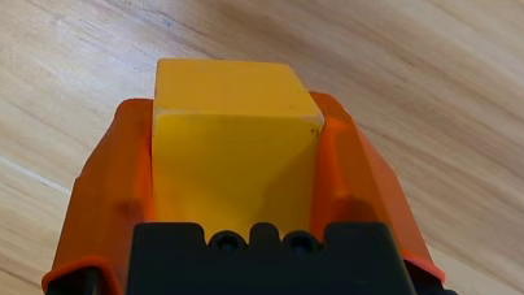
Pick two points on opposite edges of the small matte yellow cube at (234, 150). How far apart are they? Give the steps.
Actual span ≈ 4.0 cm
Edges: (152, 146), (316, 155)
Span in pixels = √((316 − 152)² + (155 − 146)²) = 164 px
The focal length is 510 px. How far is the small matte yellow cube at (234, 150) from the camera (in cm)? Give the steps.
Depth = focal length × actual span ÷ span in pixels = 510 × 4.0 ÷ 164 = 12.4 cm
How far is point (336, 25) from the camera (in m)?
0.231
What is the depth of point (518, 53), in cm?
23.4
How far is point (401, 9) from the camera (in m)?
0.229
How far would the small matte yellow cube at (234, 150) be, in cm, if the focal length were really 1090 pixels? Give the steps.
Depth = focal length × actual span ÷ span in pixels = 1090 × 4.0 ÷ 164 = 26.6 cm
